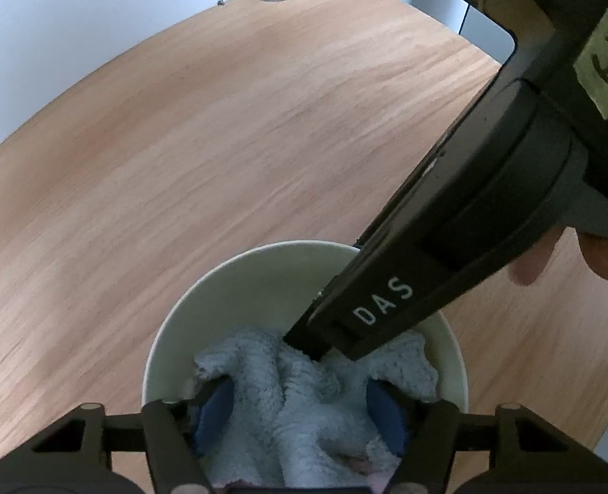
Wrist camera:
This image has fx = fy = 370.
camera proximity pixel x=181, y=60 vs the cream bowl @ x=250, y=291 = The cream bowl @ x=250, y=291
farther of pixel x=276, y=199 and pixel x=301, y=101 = Pixel x=301, y=101
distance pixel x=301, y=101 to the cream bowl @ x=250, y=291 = 183 millimeters
